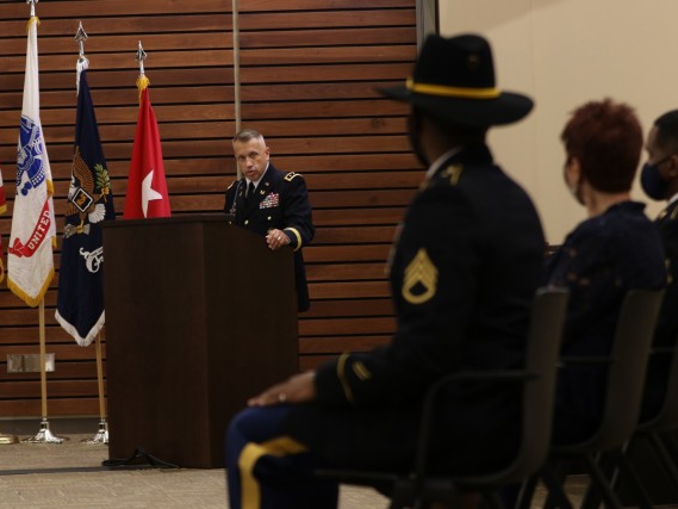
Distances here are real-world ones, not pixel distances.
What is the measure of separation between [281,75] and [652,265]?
7.94 meters

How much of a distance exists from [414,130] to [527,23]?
6.37 metres

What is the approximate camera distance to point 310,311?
11.7m

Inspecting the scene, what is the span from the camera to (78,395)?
1143cm

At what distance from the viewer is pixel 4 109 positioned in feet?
37.8

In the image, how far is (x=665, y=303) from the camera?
4.36m

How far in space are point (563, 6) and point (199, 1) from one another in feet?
10.7

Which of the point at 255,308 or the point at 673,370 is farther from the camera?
the point at 255,308

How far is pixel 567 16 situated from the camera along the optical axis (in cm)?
893

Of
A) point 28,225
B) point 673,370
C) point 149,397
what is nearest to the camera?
point 673,370

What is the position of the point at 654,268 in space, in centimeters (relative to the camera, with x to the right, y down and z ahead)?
(66, 3, 389)

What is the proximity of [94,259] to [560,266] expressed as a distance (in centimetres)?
636

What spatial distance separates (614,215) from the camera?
3.96 metres

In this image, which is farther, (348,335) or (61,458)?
(348,335)

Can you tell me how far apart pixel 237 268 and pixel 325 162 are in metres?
3.66

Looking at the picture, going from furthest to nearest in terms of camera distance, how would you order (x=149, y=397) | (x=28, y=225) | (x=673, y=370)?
(x=28, y=225) → (x=149, y=397) → (x=673, y=370)

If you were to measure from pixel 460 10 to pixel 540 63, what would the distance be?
6.81 feet

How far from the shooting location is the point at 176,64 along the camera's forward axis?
11.6 m

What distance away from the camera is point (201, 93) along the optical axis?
11582 millimetres

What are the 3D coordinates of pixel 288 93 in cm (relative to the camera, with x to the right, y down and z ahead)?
(-32, -102, 1168)

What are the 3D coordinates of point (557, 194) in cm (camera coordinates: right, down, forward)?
(104, -28, 884)

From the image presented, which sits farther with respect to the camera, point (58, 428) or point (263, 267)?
point (58, 428)

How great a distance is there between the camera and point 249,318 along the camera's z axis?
8.14 meters
